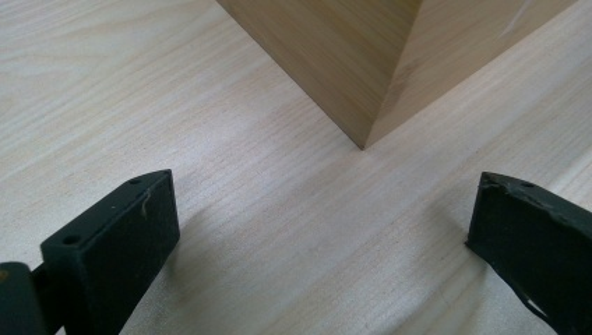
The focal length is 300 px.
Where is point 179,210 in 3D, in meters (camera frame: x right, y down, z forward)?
(-0.040, 0.014, 0.103)

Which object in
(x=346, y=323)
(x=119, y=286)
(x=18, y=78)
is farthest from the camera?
(x=18, y=78)

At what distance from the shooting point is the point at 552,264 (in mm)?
64

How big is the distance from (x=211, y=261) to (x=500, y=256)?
0.267 ft

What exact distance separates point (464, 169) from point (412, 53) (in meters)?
0.06

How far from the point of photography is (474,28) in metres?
0.09

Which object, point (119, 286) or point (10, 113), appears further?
point (10, 113)

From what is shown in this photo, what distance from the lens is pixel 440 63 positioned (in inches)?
3.63

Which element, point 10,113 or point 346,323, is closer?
point 346,323

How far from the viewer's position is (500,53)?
0.13 metres

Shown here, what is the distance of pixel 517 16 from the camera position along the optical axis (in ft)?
0.34

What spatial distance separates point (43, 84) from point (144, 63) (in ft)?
0.14

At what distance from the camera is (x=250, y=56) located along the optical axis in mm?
132

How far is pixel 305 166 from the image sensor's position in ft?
0.36

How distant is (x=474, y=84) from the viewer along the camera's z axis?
0.410 ft

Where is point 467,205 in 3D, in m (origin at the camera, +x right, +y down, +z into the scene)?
(0.058, 0.013, 0.103)

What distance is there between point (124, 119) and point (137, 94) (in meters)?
0.01

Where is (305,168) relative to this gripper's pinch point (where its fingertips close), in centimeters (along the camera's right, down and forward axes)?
(-0.6, -0.7, -0.5)

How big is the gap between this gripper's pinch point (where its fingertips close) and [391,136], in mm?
33

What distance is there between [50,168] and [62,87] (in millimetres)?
38

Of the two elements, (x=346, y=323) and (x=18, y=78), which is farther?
(x=18, y=78)

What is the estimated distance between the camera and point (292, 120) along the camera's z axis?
118mm

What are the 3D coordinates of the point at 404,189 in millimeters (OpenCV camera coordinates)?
(37, 7, 105)

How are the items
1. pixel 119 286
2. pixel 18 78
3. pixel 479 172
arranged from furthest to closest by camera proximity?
pixel 18 78 > pixel 479 172 > pixel 119 286

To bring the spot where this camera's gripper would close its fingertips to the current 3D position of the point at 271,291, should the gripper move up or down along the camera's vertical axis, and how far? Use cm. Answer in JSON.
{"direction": "down", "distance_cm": 3.0}

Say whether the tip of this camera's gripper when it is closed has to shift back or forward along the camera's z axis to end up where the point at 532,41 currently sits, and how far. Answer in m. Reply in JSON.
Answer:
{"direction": "forward", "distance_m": 0.022}

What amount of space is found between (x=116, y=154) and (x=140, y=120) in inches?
0.63
